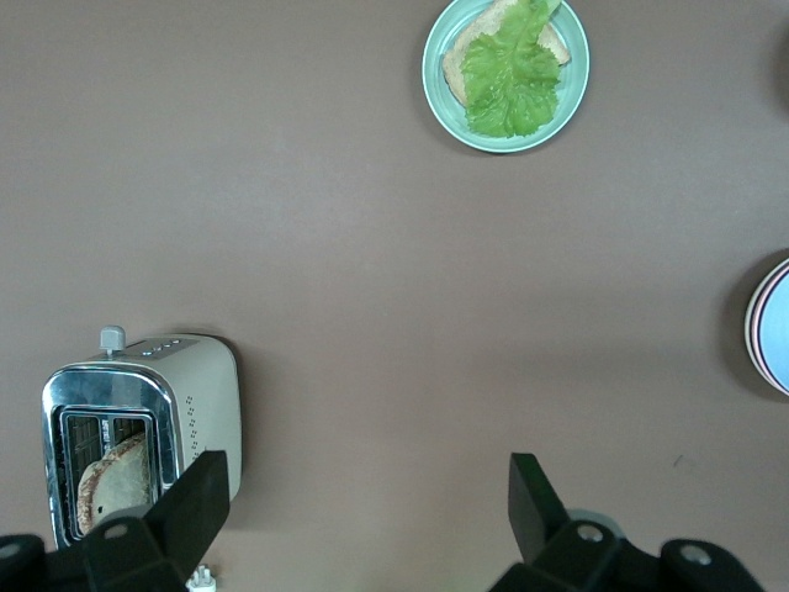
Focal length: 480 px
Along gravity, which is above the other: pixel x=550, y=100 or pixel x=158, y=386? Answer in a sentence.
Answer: Pixel x=158, y=386 is higher.
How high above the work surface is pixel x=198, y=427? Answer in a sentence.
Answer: It's 13 cm up.
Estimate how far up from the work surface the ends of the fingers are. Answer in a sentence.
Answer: The tips are 48 cm up.
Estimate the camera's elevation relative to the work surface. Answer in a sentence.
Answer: The camera is at 63 cm.
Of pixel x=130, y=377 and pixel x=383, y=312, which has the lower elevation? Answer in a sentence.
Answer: It's pixel x=383, y=312.
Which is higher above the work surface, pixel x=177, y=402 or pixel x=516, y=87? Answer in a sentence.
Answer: It's pixel x=177, y=402.
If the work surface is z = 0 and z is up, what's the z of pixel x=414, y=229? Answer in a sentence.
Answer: It's 0 cm up.
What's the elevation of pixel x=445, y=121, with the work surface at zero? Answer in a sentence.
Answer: It's 2 cm up.
